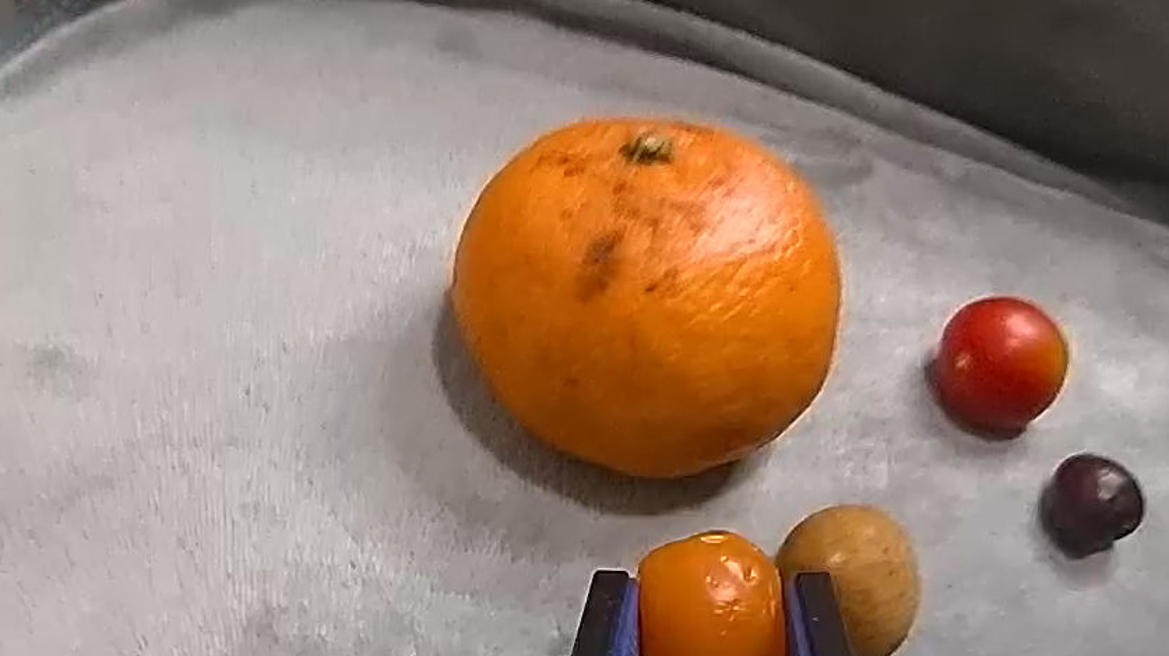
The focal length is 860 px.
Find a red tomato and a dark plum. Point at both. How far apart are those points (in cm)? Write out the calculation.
Red tomato: pixel (1000, 364), depth ~ 18.9 cm
Dark plum: pixel (1091, 501), depth ~ 18.0 cm
Difference across the image ~ 3.7 cm
Depth difference = 18.9 - 18.0 = 0.9 cm
Straight-line distance = sqrt(difference across the image**2 + depth difference**2) = sqrt(3.7**2 + 0.9**2) = 3.8 cm
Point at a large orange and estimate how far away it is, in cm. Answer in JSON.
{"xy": [645, 293], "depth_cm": 13.2}
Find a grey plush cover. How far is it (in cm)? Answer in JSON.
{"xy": [74, 508], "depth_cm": 11.9}
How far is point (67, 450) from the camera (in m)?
0.125
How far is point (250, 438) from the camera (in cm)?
14.1
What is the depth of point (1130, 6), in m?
0.238
